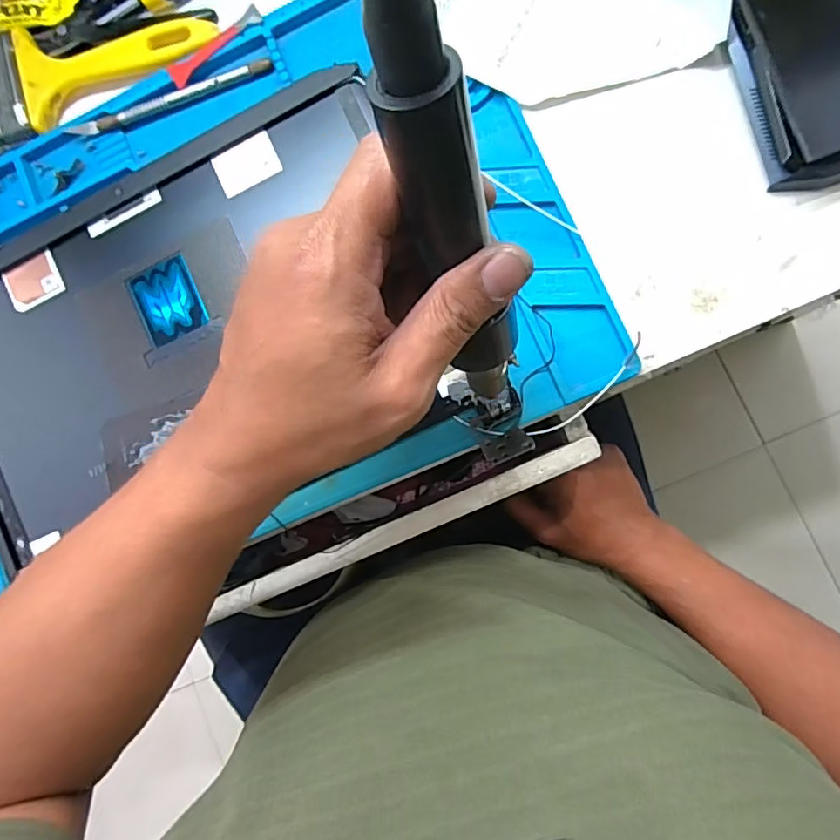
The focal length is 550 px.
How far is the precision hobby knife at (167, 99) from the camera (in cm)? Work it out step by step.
Edges: (69, 135), (273, 64)
Real size across the line of sight ≈ 14.9 cm
Size in the image = √((273 − 69)² + (135 − 64)²) = 216 px
Distance from the camera = focal length × real size / size in the image = 550 × 14.9 / 216 = 37.9 cm
